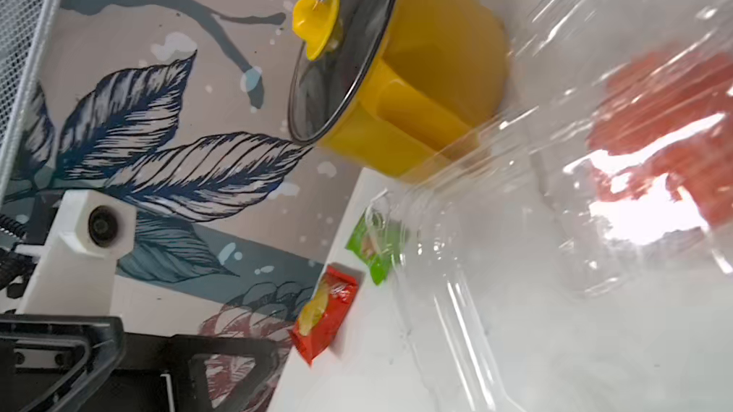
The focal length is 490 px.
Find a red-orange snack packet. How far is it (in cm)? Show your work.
Position in the image: (323, 311)
Edge pixels: (300, 354), (345, 274)
Size in the image = √((345 − 300)² + (354 − 274)²) = 92 px
Actual size ≈ 9.2 cm
Depth = focal length × actual size / size in the image = 490 × 9.2 / 92 = 49.0 cm
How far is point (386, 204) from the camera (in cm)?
50.4
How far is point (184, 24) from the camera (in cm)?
51.0
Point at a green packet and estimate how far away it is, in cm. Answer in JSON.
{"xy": [375, 242], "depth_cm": 47.8}
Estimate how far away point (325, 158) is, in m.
0.62
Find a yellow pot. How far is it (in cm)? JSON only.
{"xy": [404, 58], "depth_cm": 32.5}
